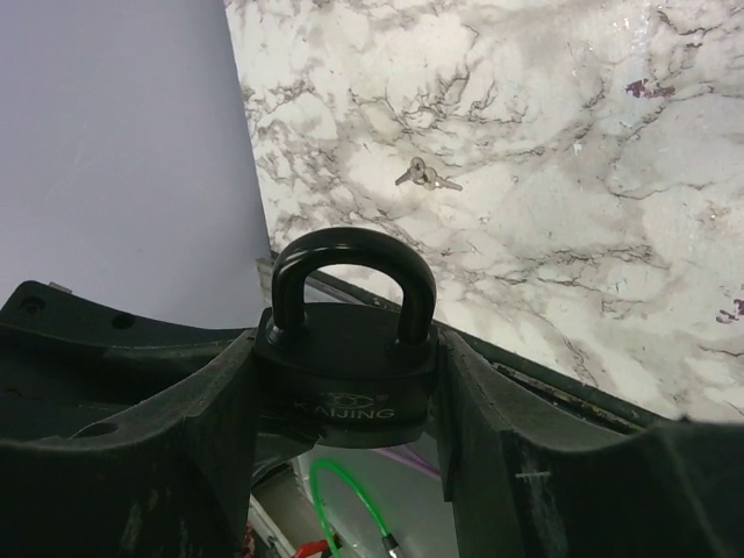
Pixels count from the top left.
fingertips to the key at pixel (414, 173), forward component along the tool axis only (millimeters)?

256 mm more.

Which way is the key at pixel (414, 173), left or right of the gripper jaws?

Right, judging by the image.

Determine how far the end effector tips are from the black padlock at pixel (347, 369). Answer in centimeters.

Around 2.6 cm, I'd say.

